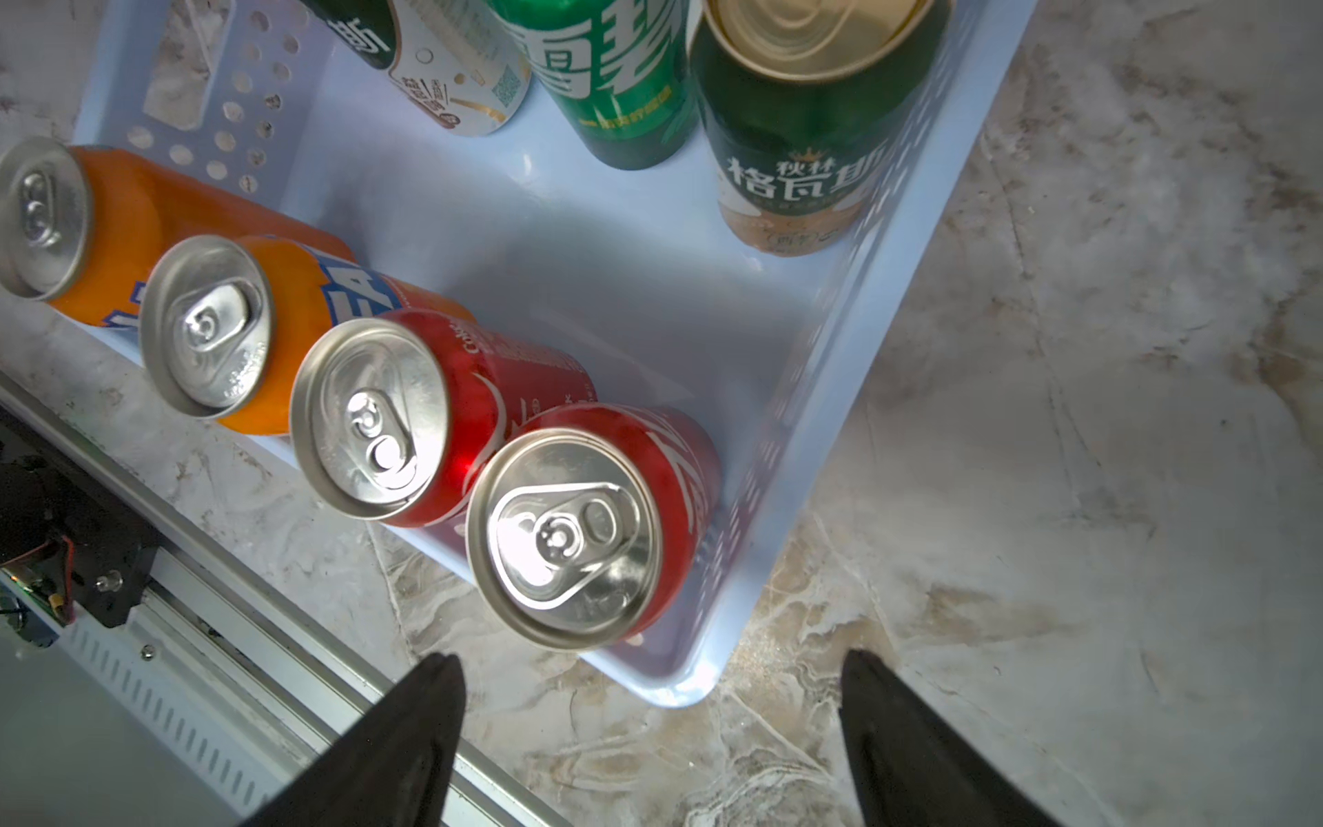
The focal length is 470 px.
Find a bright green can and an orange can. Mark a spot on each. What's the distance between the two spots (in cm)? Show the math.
Bright green can: at (603, 49), depth ≈ 14.8 cm
Orange can: at (241, 302), depth ≈ 14.4 cm
Difference in the image plane ≈ 13.6 cm
Depth difference = 14.8 − 14.4 = 0.4 cm
Total distance = √(difference in the image plane² + depth difference²) = √(13.6² + 0.4²) = 13.6 cm
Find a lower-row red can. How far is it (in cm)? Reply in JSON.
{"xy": [595, 495], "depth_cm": 11.9}
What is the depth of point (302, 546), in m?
0.286
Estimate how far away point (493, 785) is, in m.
0.258
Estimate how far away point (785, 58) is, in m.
0.107
